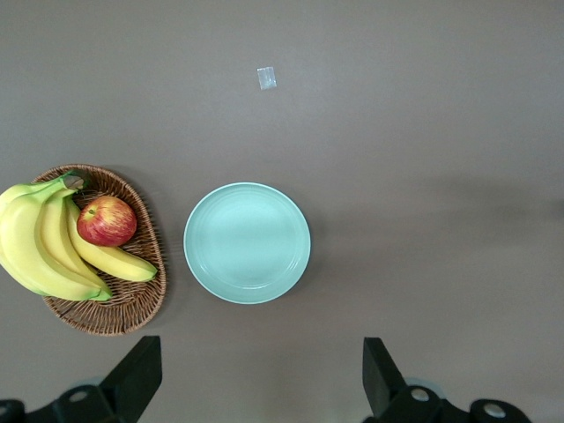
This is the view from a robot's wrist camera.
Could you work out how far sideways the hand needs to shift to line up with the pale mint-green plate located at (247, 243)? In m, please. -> Left 0.051 metres.
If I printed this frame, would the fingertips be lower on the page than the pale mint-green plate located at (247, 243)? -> Yes.
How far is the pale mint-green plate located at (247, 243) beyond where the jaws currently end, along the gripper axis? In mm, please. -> 391 millimetres.
